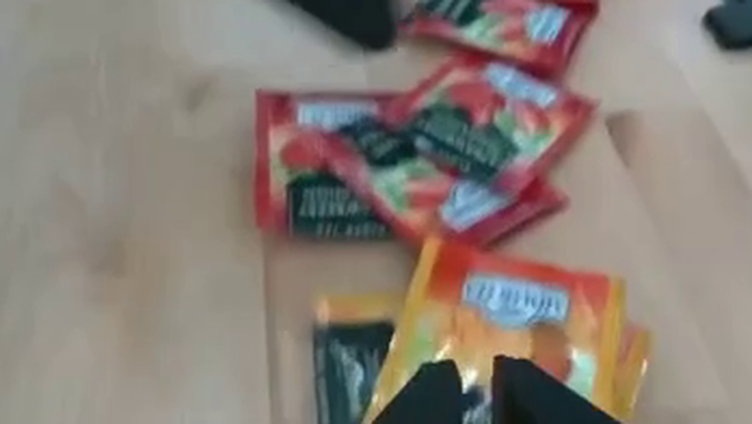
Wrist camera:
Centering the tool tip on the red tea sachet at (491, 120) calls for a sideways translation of 2.4 cm to the right.
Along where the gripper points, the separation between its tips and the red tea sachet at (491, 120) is 18.0 cm.
